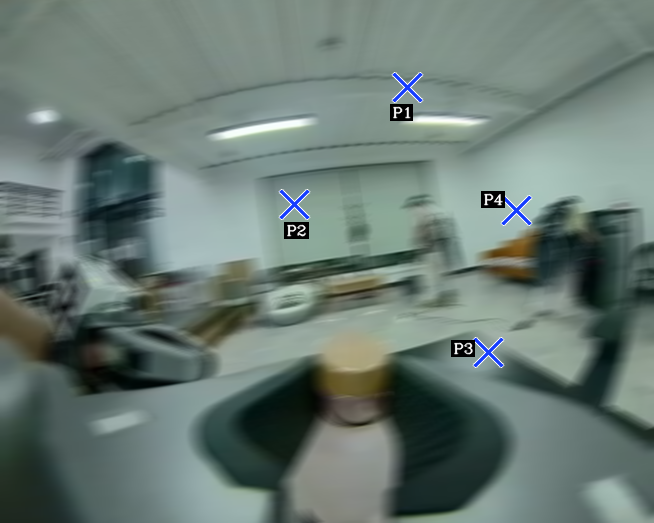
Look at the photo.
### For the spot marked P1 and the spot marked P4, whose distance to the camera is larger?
The spot marked P4.

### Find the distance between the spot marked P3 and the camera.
Approximately 39 cm.

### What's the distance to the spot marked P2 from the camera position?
Approximately 416 cm.

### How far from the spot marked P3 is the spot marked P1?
Approximately 275 cm.

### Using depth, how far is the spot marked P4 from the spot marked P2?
Approximately 420 cm.

